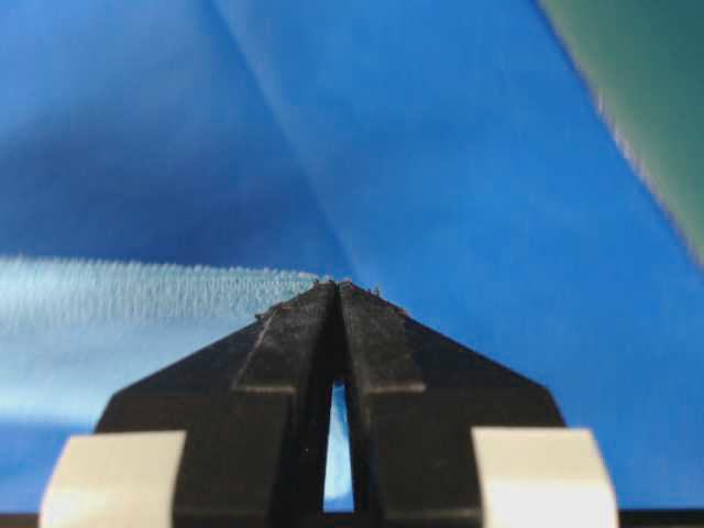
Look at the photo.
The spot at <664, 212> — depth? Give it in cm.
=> 36.4 cm
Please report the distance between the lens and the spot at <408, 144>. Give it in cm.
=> 36.8 cm
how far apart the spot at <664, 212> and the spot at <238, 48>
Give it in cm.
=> 23.7 cm
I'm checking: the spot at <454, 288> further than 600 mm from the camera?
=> no
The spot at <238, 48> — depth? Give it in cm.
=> 37.8 cm
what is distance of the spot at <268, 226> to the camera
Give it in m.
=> 0.351 m
